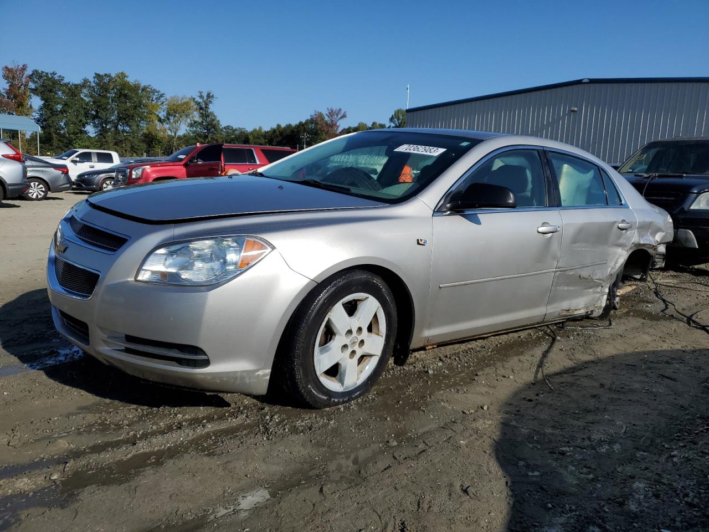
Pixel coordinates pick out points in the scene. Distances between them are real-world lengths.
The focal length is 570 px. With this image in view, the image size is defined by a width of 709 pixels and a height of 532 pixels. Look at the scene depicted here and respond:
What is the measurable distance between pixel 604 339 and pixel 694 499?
90.8 inches

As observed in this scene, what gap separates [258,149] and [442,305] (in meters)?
12.4

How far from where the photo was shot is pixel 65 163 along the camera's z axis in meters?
21.3

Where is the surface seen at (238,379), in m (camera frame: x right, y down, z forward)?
(-0.54, 0.53, 2.65)

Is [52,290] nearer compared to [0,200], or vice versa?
[52,290]

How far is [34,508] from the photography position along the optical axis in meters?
2.13

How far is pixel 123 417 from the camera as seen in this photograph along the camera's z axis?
9.38 ft

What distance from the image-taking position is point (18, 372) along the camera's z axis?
3348 mm

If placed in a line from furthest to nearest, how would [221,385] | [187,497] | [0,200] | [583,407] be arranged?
1. [0,200]
2. [583,407]
3. [221,385]
4. [187,497]

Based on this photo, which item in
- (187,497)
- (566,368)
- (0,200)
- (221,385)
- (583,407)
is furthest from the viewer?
(0,200)

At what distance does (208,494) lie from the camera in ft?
7.45

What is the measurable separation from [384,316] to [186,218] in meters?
1.17

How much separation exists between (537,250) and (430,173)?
3.04 feet

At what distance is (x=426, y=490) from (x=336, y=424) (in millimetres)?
669

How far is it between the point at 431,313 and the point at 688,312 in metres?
3.48

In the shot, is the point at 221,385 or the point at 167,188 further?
the point at 167,188

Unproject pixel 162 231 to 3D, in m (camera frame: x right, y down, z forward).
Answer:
(-0.89, -0.16, 2.63)

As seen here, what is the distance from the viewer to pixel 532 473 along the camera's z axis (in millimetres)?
2539

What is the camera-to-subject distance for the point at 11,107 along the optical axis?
162ft

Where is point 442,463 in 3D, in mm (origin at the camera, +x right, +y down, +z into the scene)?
(402, 901, 2596)

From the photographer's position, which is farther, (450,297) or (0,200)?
(0,200)

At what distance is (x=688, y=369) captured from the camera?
12.9 feet

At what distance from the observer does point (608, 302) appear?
4.84 meters
